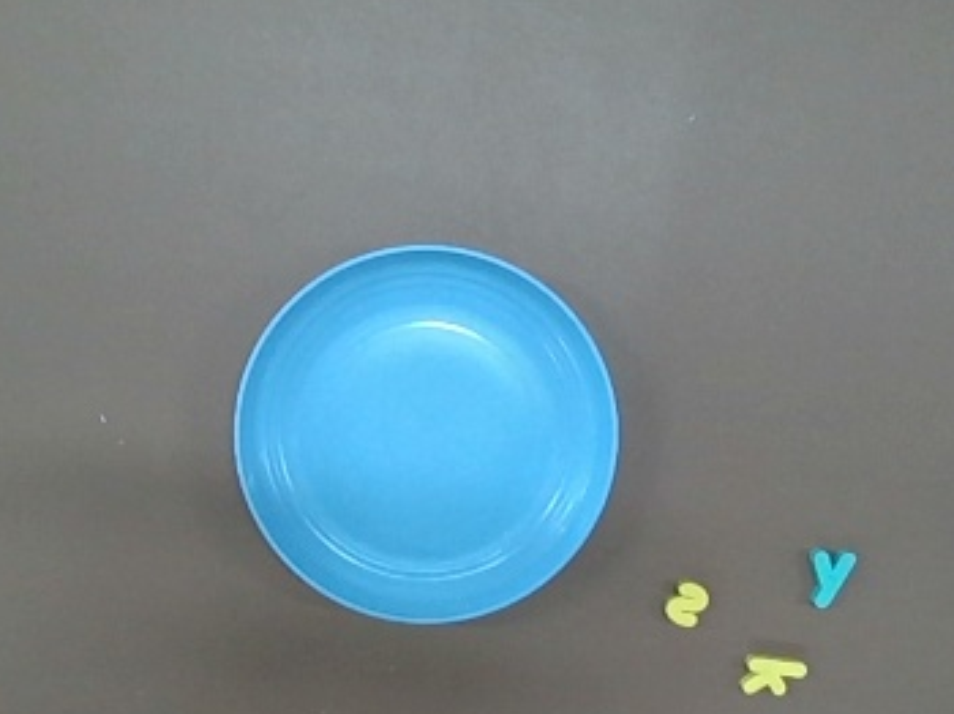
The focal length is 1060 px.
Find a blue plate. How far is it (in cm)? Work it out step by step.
Pixel: (426, 410)
Edges: (235, 434), (617, 434)
Apparent size = 617 - 235 = 382 px
Actual size ~ 19.7 cm
Distance from the camera = focal length * actual size / apparent size = 1060 * 19.7 / 382 = 54.7 cm
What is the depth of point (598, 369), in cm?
53.6
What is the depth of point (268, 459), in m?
0.554
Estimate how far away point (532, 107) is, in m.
0.538
